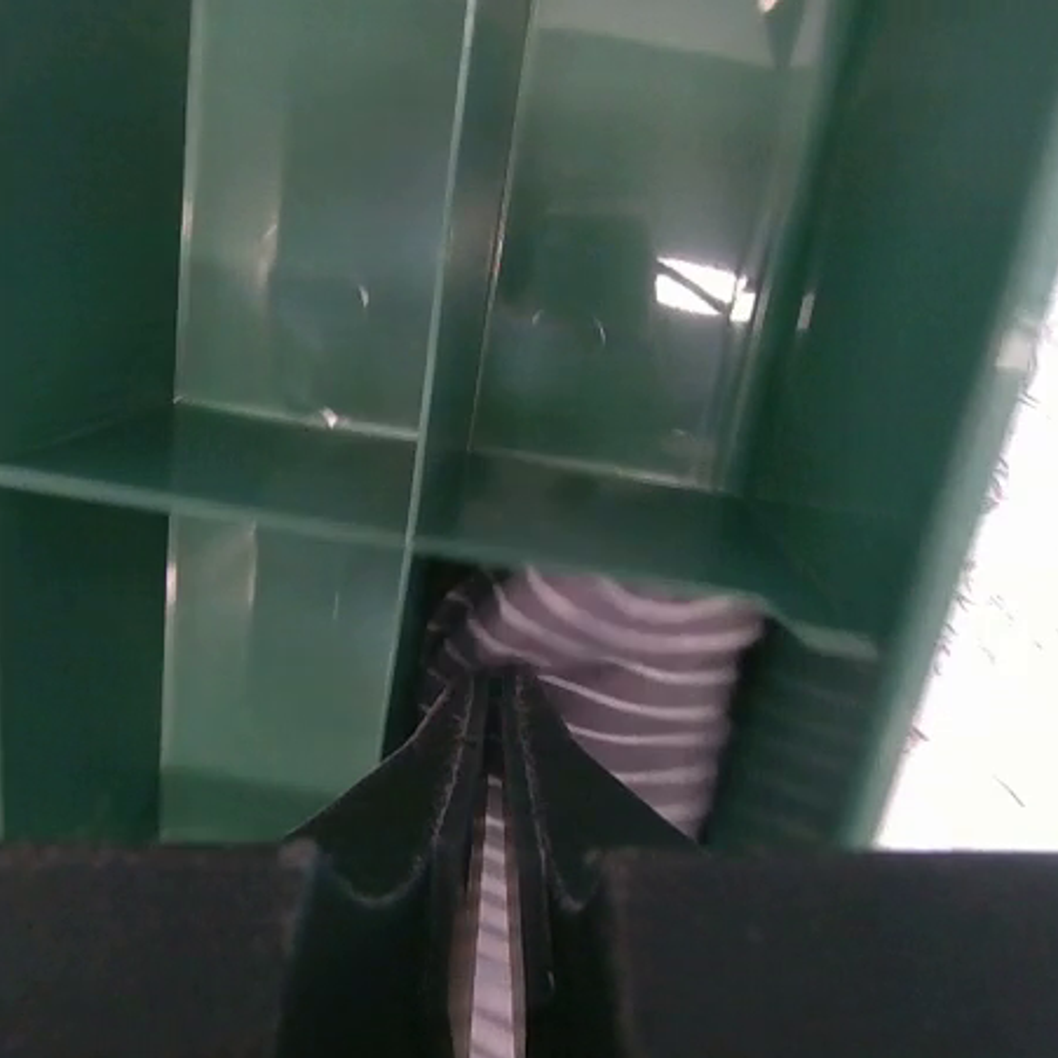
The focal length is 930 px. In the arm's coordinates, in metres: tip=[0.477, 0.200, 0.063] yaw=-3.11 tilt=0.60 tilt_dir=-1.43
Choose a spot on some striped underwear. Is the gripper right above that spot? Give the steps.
Striped underwear: at (634, 662)
Where the gripper would land: (514, 601)
Offset right in the image: about 0.021 m
Offset up in the image: about 0.007 m, after correcting for the viewing angle (in raw pixels, the point is below the landing spot)
Image right, in the arm's axes = (cos(yaw), sin(yaw)) = (cos(-3.11), sin(-3.11)) = (-1.000, -0.032)
Image up, in the arm's axes = (-sin(yaw), cos(yaw)) = (0.032, -1.000)
Move = offset right * image right + offset up * image up = 0.021 * (-1.000, -0.032) + 0.007 * (0.032, -1.000) = (-0.021, -0.008) m
Goal = tip + move = (0.477, 0.200) + (-0.021, -0.008) = (0.456, 0.192) m
Distance to move = sqrt((-0.021)^2 + (-0.008)^2) = 0.022 m
Lined up (within 0.02 m)? 0.022 >= 0.02, so no
